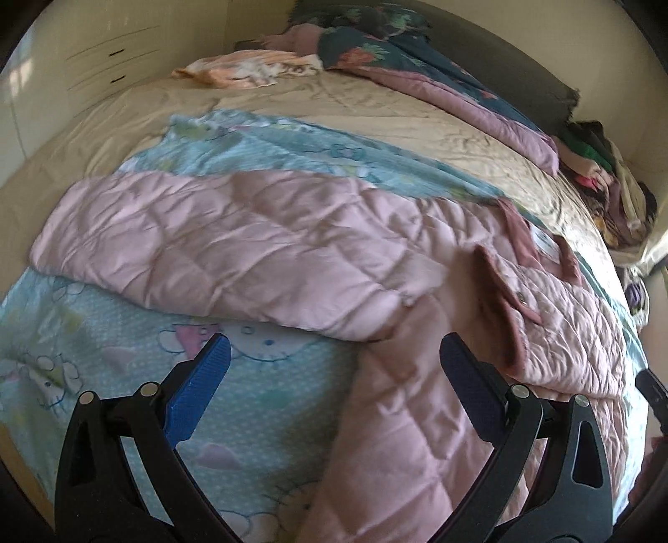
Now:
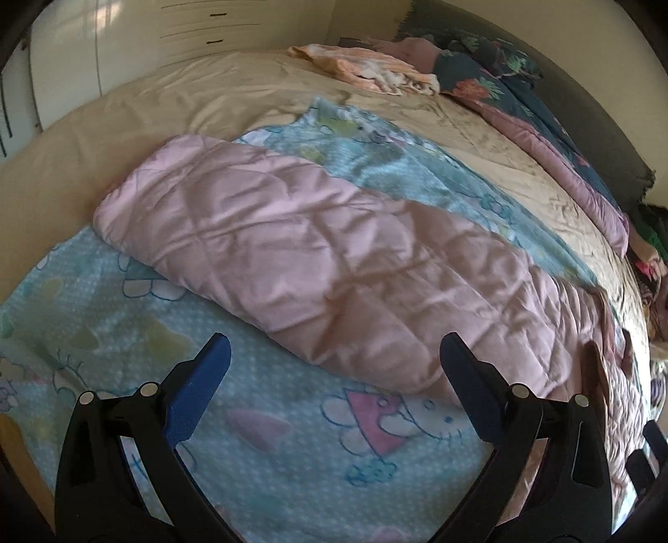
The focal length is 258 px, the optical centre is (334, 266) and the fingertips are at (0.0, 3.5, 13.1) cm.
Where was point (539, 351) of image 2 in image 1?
[360, 262]
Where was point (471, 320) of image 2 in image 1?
[255, 246]
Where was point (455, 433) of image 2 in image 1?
[280, 356]
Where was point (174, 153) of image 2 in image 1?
[71, 196]
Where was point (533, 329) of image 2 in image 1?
[347, 242]
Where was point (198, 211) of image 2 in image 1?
[82, 230]
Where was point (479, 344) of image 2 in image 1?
[262, 262]
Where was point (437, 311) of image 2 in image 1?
[220, 246]
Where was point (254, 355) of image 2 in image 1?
[120, 313]
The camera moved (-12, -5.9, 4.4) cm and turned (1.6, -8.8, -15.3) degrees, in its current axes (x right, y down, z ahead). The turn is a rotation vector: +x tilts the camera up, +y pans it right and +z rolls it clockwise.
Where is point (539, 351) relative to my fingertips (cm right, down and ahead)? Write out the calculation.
Same point in image 1: (360, 262)
Lens distortion: too large to triangulate
Estimated depth ≈ 15.6 cm
Right of the camera ≈ 17.1 cm
Down from the camera ≈ 7.2 cm
Offset = (right, down, depth) - fingertips = (17.1, 7.2, 15.6) - (0.0, 3.5, 13.1) = (17.1, 3.7, 2.5) cm
Would closing now pinch that exact spot? no
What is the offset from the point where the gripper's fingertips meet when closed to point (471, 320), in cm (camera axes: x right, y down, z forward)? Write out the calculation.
Same point in image 1: (255, 246)
Lens distortion: too large to triangulate
Estimated depth ≈ 15.7 cm
Right of the camera ≈ 9.4 cm
Down from the camera ≈ 3.8 cm
Offset = (right, down, depth) - fingertips = (9.4, 3.8, 15.7) - (0.0, 3.5, 13.1) = (9.4, 0.3, 2.6) cm
Would closing now pinch that exact spot? no
